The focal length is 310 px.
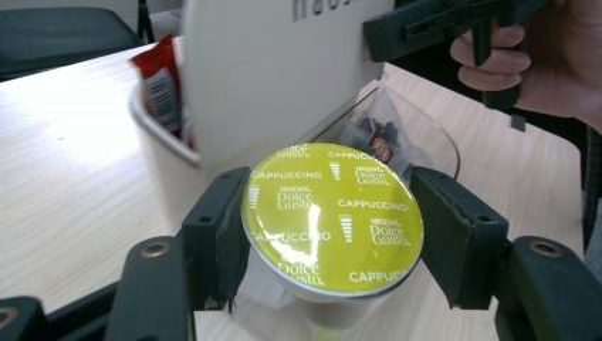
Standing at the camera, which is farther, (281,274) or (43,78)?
(43,78)

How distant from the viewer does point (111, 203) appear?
0.263m

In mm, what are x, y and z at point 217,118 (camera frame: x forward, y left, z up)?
(110, 30, 19)

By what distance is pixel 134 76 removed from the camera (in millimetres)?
404

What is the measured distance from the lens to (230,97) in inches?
4.38

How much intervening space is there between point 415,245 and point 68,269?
0.248 meters

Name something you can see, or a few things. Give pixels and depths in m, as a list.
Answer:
- capsule [331,216]: 0.077 m

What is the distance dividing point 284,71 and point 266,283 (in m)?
0.116

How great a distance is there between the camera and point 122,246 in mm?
238

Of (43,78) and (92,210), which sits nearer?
(92,210)

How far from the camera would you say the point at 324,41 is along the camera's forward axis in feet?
0.503

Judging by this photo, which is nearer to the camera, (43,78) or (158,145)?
(158,145)

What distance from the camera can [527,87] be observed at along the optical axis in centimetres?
23.2

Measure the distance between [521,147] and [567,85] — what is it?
0.768 ft

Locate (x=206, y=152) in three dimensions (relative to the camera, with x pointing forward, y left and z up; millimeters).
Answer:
(111, 34, 7)

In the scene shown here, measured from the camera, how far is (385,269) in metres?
0.073

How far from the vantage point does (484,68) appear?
0.716 feet

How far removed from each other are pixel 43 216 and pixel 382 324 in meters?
0.278
